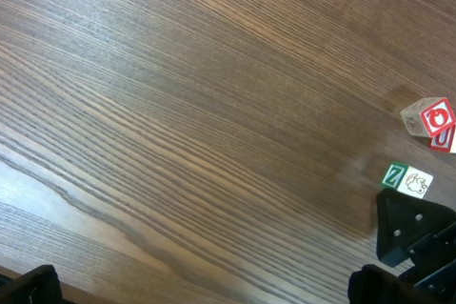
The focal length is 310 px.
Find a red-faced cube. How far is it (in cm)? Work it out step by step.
Pixel: (428, 117)
Opposite edges: (419, 99), (437, 134)
Apparent size = √((437 - 419)² + (134 - 99)²) = 39 px
Actual size ≈ 3.9 cm
Distance = focal length · actual size / apparent size = 310 · 3.9 / 39 = 31.0 cm
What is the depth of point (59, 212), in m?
0.335
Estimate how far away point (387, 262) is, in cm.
26.1
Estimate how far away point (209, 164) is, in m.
0.331
